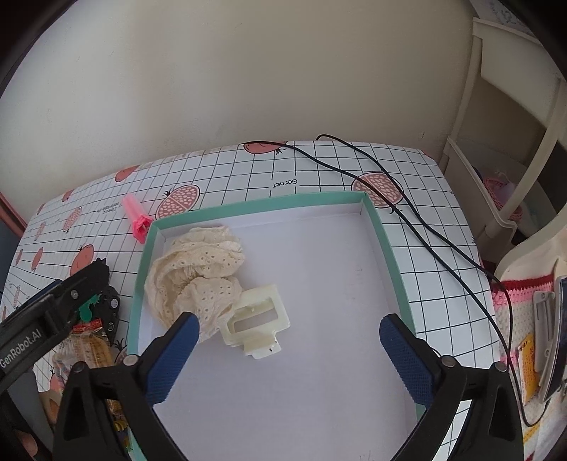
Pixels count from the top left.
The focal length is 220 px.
Point x=295, y=117: less than 30 inches from camera? Return JSON.
Answer: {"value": true}
Point x=458, y=196: less than 9 inches from camera? Return JSON.
Answer: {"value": false}
Point x=223, y=177: less than 5 inches from camera? Return JSON.
Answer: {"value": false}
Point x=386, y=85: less than 6 inches from camera? Return JSON.
Answer: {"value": false}
Point x=280, y=120: less than 30 inches from camera? Return JSON.
Answer: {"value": true}
Point x=150, y=148: less than 7 inches from camera? Return JSON.
Answer: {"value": false}
I want to know how far point x=339, y=148 is from the camera. [inches] Roughly is fine. Return JSON.
Answer: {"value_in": 11}
